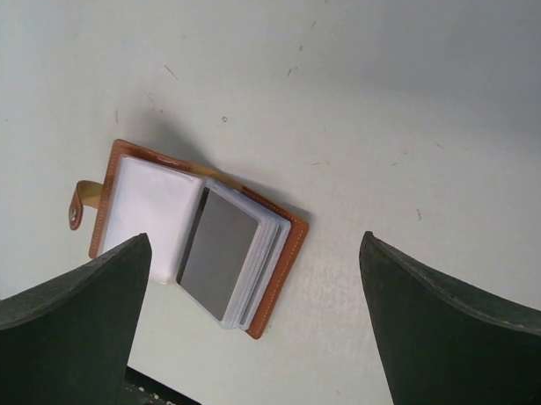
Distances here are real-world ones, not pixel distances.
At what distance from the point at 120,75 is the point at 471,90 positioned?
253mm

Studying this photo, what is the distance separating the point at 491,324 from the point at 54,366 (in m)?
0.087

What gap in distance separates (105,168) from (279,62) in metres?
0.182

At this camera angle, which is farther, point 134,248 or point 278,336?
point 278,336

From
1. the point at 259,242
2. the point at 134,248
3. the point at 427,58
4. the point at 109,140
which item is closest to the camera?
the point at 134,248

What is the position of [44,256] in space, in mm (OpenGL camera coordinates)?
(-238, -57, -388)

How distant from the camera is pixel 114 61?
0.991 feet

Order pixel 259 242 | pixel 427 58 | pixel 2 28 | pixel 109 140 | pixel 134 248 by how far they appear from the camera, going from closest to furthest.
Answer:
pixel 134 248 → pixel 427 58 → pixel 259 242 → pixel 109 140 → pixel 2 28

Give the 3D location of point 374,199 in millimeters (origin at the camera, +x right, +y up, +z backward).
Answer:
(64, 2, -238)

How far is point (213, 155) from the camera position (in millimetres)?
280

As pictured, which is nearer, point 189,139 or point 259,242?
point 259,242

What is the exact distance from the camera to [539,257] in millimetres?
208

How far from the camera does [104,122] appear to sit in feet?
1.046

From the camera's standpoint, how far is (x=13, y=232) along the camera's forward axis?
40.3cm

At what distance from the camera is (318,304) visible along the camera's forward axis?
0.877 feet

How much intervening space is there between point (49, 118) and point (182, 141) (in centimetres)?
15.4

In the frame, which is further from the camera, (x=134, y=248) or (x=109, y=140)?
(x=109, y=140)

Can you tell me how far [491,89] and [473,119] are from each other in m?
0.017

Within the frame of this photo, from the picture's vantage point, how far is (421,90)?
216mm

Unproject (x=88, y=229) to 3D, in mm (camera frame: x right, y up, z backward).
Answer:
(-173, -26, -352)

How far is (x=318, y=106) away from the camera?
24.2cm

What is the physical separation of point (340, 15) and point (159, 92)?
5.70 inches

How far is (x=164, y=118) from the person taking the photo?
0.958 feet
